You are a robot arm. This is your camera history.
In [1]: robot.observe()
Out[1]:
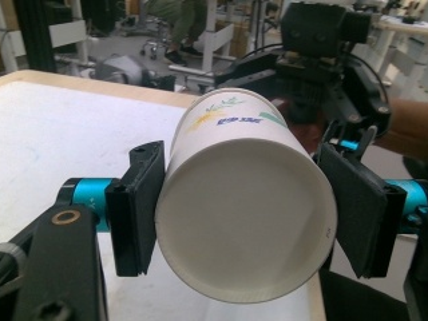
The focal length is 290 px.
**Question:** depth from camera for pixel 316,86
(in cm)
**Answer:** Depth: 21.2 centimeters.

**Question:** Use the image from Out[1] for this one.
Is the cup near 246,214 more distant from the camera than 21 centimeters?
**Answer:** no

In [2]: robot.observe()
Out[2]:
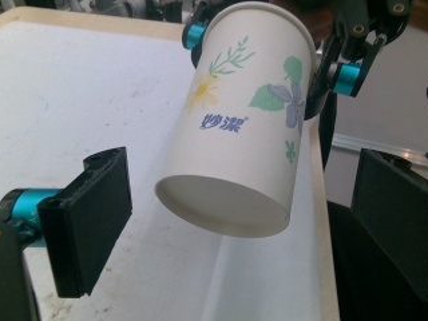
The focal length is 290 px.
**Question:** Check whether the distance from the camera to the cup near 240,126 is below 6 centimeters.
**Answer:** no

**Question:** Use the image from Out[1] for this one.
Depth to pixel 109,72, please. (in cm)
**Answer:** Estimated at 190.7 centimeters.

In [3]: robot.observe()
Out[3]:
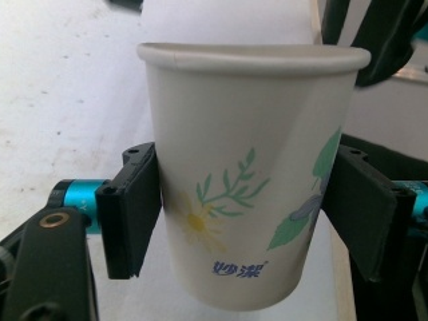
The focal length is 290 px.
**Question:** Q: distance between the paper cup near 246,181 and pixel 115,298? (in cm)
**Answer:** About 13.9 centimeters apart.

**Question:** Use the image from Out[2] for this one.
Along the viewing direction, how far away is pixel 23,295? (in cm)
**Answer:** Approximately 4.9 centimeters.

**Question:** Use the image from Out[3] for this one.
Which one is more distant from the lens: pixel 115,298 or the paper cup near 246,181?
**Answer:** The more distant is pixel 115,298.

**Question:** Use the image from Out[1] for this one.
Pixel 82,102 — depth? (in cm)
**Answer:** Around 48.5 centimeters.

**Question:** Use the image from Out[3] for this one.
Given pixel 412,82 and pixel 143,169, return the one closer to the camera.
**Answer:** Pixel 143,169, by the look of it.

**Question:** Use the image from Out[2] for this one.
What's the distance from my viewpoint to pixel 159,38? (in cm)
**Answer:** Roughly 49.5 centimeters.

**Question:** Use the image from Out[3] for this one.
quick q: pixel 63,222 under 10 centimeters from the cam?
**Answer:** yes

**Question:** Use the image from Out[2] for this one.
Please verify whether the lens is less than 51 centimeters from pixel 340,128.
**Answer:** no

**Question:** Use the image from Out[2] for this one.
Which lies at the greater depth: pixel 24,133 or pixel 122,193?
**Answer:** I'd go with pixel 24,133.

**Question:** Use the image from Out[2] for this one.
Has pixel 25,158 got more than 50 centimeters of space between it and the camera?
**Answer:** no

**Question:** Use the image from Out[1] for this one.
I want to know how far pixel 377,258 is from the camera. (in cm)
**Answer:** Roughly 7.3 centimeters.

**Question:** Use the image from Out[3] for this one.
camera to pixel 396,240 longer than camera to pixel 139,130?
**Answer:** no

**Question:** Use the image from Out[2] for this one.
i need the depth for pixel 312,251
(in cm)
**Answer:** 23.0 centimeters or so.

